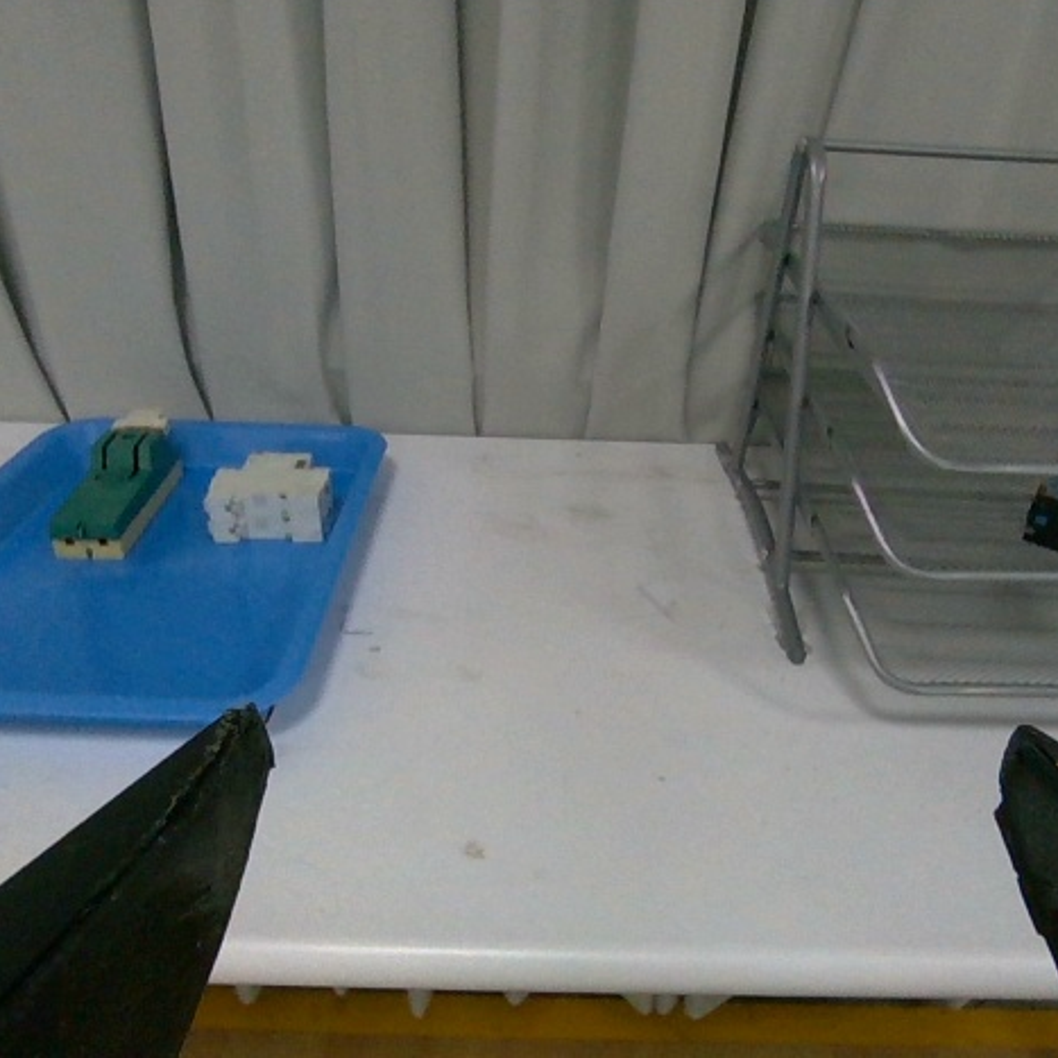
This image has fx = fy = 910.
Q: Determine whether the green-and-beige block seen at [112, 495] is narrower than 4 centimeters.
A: no
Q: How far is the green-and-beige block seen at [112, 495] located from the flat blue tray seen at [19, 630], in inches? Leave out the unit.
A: 4.6
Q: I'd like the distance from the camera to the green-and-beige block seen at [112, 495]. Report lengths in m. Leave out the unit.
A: 0.609
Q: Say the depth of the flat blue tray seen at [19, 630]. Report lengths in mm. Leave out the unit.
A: 531
